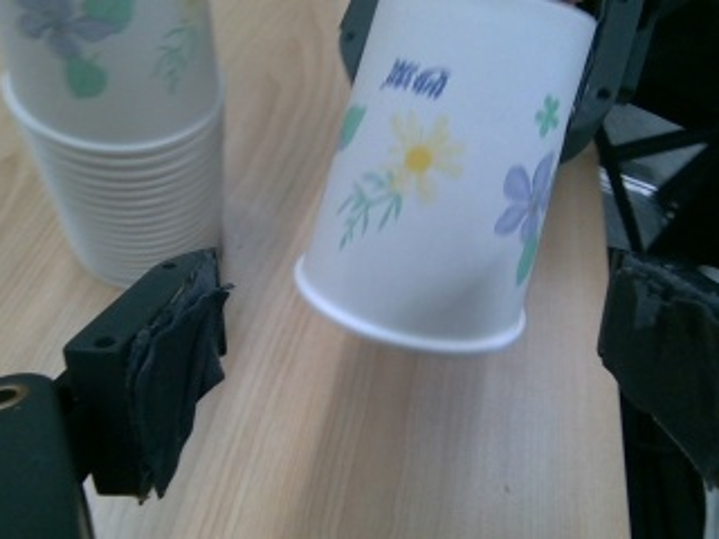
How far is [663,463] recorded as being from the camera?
0.250 metres

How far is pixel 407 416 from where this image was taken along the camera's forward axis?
0.233 m

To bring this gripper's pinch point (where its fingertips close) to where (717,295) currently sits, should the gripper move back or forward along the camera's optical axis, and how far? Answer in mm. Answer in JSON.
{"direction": "back", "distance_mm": 40}

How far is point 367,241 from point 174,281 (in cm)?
5.1

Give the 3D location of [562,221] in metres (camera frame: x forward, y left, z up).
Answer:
(0.331, -0.139, 0.033)

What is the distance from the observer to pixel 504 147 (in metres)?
0.111

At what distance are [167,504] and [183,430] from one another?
0.442ft

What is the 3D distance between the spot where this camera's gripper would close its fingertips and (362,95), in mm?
51

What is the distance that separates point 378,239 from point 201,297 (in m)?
0.048

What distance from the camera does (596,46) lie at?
0.398 ft

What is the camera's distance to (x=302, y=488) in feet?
0.674

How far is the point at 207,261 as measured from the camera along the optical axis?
3.74 inches

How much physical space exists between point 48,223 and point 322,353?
0.496 feet

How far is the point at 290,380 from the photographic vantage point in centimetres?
22.9

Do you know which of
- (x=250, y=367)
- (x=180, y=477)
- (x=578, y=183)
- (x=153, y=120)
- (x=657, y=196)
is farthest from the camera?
(x=657, y=196)

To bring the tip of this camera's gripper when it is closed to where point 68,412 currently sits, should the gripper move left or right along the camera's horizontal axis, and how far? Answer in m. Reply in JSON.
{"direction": "left", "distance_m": 0.050}

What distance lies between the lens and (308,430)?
219 millimetres

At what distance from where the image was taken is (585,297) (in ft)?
0.981

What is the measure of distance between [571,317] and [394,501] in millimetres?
153

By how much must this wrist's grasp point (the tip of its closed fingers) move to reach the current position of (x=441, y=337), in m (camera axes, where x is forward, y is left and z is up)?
(0.010, -0.010, -0.010)

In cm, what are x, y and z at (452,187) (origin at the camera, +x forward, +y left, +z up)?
(11.2, -2.1, 1.9)

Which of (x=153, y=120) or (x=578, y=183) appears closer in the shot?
(x=153, y=120)

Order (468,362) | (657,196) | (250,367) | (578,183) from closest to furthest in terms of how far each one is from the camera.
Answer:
1. (250,367)
2. (468,362)
3. (578,183)
4. (657,196)

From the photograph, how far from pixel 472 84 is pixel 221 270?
0.179 metres

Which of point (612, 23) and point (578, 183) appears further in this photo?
point (578, 183)

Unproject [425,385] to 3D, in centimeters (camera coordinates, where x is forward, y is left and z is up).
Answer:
(24.4, -3.3, -5.8)

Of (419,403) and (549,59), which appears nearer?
(549,59)
